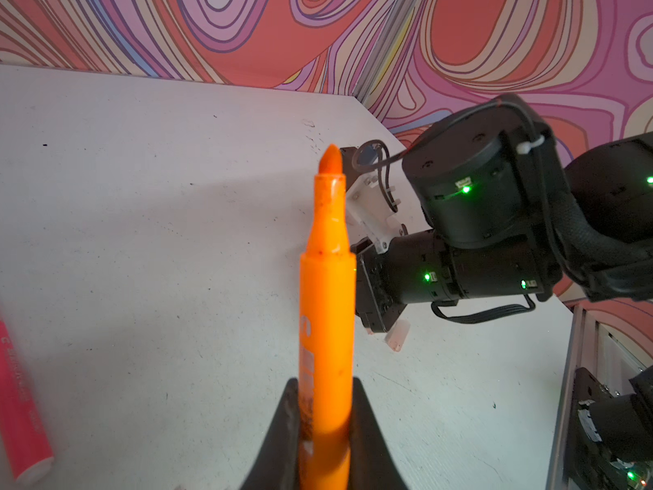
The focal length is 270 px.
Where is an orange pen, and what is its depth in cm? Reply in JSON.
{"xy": [316, 358], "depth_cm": 6.5}
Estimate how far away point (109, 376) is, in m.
0.20
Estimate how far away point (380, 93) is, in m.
0.78
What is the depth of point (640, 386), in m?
0.32
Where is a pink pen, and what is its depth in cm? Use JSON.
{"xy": [27, 448], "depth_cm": 15.4}
